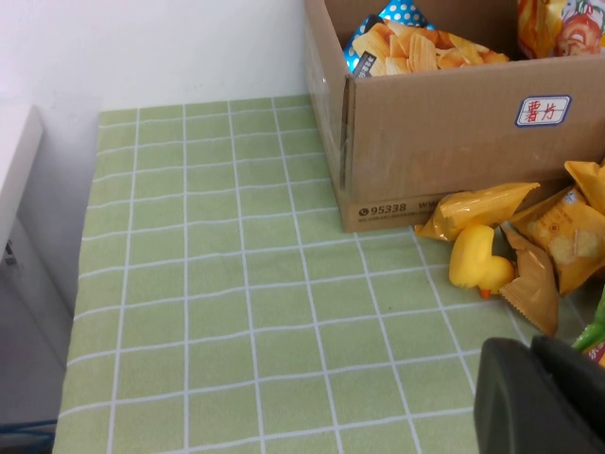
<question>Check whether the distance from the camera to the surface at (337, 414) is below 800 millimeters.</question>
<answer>yes</answer>
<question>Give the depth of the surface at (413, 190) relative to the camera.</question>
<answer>approx. 455 millimeters</answer>
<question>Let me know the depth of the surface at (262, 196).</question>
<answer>approx. 530 millimeters</answer>
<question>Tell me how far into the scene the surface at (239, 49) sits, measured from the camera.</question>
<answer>approx. 598 millimeters</answer>
